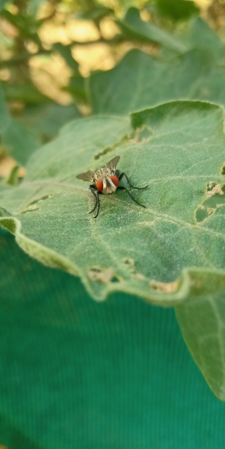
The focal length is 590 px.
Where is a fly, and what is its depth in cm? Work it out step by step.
Position in the image: (107, 182)
Opposite edges: (76, 177), (147, 186)
Apparent span = sqrt((147 - 76)^2 + (186 - 177)^2) = 72 px
Physical span: about 1.3 cm
Distance from the camera = focal length * physical span / apparent span = 590 * 1.3 / 72 = 10.7 cm
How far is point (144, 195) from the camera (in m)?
0.10
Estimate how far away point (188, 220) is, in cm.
8.9
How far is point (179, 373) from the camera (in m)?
0.14
